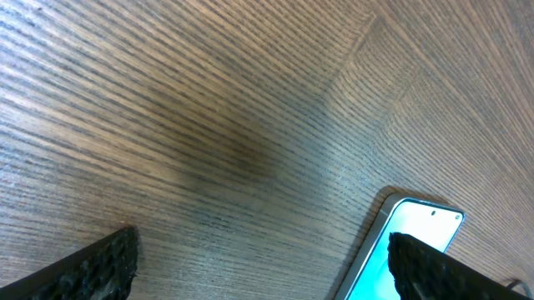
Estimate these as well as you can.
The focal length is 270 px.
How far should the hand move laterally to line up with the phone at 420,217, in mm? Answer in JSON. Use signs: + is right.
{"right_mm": 87}

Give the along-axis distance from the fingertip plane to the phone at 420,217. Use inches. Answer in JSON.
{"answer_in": 1.9}

